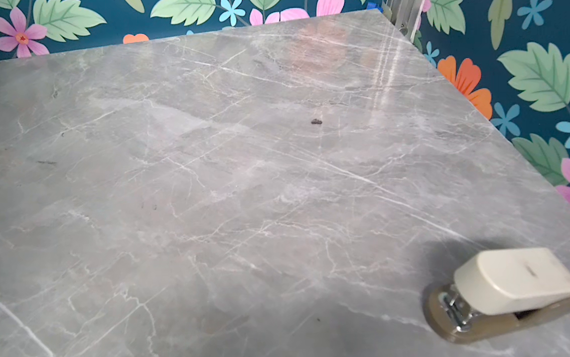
So how far away from us is the small cream stapler at x=507, y=290 in this picture? A rough figure will do.

Around 15 centimetres

How far does the camera sit from the spot at x=371, y=201? A rough figure will do.

Around 24 centimetres

Less than 12 centimetres from the camera: is that where the spot at x=34, y=229 is?

Nope

Measure how far the spot at x=371, y=201 and the small cream stapler at x=507, y=290 are from each other. A rough figure will do.

Around 10 centimetres

Which sits closer to the camera, the spot at x=432, y=203 or the spot at x=548, y=321, in this frame?

The spot at x=548, y=321

Tell me the distance from the viewpoint to the spot at x=312, y=141. A rough figure will do.

Around 28 centimetres

What depth would a depth sensor at the camera report for the spot at x=27, y=102? A rough figure will do.

Around 30 centimetres

